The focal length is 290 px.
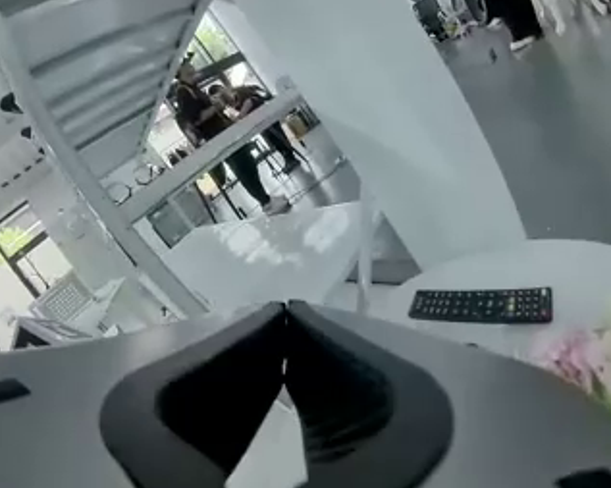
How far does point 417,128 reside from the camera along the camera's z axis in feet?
1.623

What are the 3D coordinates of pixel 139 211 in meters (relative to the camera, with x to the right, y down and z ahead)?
(-0.264, -0.042, 0.426)

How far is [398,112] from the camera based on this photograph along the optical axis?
490mm

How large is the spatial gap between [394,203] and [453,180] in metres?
0.151

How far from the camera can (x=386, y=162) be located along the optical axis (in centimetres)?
59.0

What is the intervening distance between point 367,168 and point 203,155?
1.159ft

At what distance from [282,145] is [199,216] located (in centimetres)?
149.1

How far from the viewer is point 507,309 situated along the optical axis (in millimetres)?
316

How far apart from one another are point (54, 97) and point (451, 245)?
115.8 cm

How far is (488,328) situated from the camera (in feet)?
1.066

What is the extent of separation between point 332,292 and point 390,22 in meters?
0.605

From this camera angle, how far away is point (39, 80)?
486 millimetres

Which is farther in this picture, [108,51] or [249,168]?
[249,168]

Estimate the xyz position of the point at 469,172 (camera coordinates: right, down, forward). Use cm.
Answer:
(36.7, -14.2, 59.1)

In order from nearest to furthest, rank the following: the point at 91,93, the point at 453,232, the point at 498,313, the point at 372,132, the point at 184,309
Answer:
the point at 498,313
the point at 184,309
the point at 372,132
the point at 453,232
the point at 91,93

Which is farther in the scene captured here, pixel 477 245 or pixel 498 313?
pixel 477 245

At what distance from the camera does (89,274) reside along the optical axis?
4144mm

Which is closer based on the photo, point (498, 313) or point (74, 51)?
point (498, 313)

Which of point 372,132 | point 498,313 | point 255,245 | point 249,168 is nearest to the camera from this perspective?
point 498,313

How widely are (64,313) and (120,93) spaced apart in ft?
5.672

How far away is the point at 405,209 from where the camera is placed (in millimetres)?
656

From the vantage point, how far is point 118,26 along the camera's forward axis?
1.729ft

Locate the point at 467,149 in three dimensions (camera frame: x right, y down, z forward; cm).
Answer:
(36.9, -19.5, 58.6)
